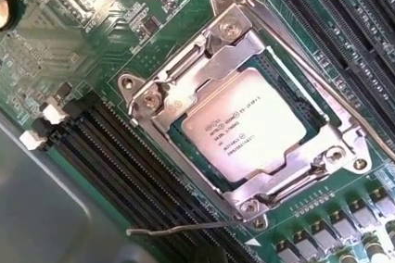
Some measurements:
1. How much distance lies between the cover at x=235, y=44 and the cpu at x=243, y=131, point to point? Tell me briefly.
The Euclidean distance from the cover at x=235, y=44 to the cpu at x=243, y=131 measures 0.036 metres.
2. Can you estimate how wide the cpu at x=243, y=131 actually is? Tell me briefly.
The cpu at x=243, y=131 is approximately 0.042 metres in width.
